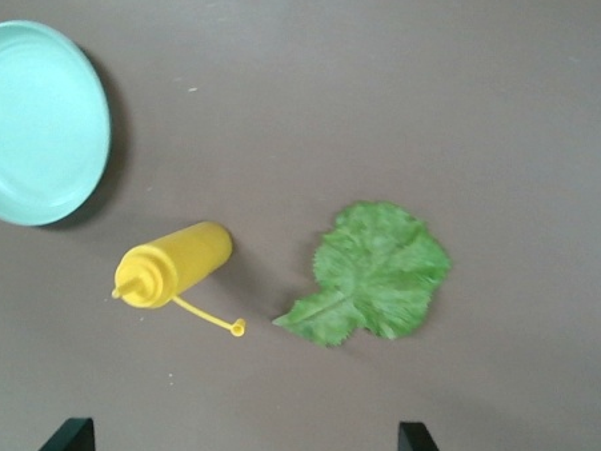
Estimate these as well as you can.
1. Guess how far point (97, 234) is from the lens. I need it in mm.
539 mm, roughly.
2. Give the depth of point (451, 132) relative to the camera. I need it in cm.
Looks like 44.8 cm.
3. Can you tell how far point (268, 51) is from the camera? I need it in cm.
I'd say 47.3 cm.
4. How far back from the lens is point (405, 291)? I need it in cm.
Close to 46.0 cm.
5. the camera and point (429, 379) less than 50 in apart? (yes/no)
yes
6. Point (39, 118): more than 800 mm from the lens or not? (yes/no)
no
